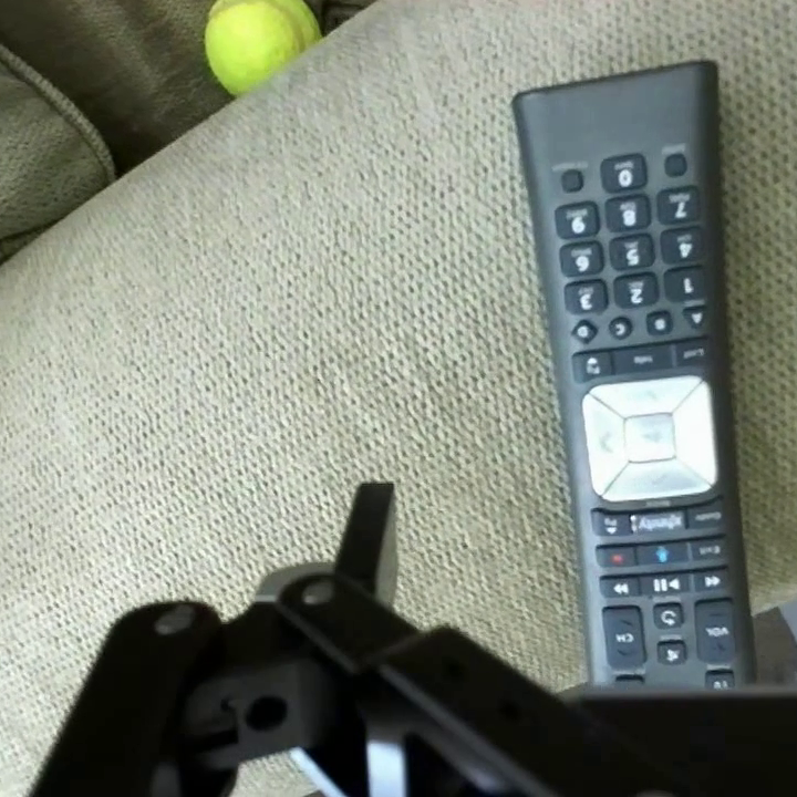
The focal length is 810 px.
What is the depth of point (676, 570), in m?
0.223
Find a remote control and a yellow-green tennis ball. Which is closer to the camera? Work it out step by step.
Remote control: pixel (619, 145), depth: about 19.7 cm
Yellow-green tennis ball: pixel (260, 31), depth: about 40.3 cm
Comparison: 19.7 < 40.3
Answer: remote control
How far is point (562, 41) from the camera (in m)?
0.236
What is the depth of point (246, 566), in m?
0.266
